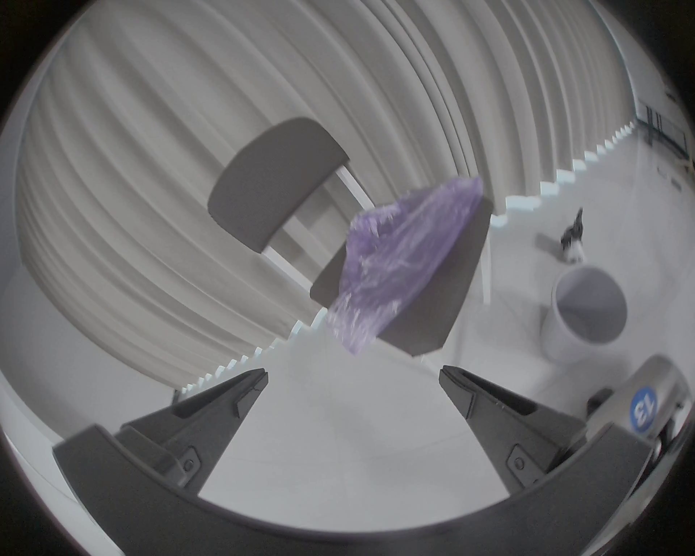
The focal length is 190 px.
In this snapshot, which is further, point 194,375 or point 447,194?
point 194,375

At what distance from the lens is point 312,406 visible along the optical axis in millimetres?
778

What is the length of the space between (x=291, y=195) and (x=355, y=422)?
822mm

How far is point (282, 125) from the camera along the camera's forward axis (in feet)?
1.326

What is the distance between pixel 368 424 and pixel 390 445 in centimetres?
11.9

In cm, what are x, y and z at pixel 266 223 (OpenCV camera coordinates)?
(-20.0, -13.6, 43.0)

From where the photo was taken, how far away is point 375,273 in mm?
330

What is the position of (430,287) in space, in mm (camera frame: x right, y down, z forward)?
(138, 15, 297)

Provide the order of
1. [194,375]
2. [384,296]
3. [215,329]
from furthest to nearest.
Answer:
[194,375]
[215,329]
[384,296]

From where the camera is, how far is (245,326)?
1.063 metres

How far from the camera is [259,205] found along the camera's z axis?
0.412 metres

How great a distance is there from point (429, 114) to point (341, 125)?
0.957 ft

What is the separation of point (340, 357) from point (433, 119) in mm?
1038

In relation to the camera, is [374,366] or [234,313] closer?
[374,366]

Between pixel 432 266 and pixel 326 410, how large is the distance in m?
0.783

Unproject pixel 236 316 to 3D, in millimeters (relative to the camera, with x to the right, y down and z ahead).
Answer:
(-654, 221, 999)

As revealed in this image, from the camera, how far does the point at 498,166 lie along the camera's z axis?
0.596 metres

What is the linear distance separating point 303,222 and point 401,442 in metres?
0.866

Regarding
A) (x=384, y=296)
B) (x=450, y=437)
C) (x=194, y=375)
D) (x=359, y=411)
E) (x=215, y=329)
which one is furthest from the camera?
(x=194, y=375)

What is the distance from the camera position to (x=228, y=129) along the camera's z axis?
43.6cm

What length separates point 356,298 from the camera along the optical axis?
325 mm

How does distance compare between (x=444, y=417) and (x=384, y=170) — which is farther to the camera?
(x=384, y=170)

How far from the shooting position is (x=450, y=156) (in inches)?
21.60
